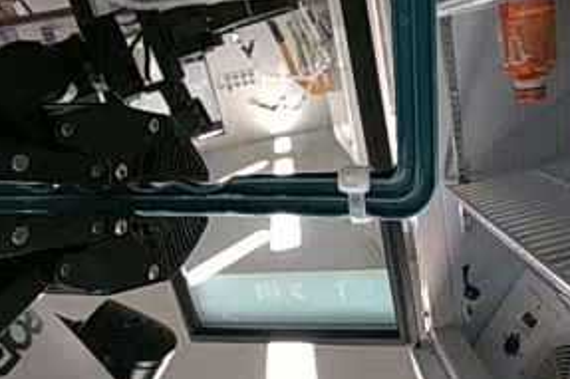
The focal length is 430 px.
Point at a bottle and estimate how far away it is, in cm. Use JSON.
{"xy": [527, 10], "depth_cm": 49.7}
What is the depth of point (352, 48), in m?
0.684
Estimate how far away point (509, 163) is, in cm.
75.3
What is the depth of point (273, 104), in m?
0.817
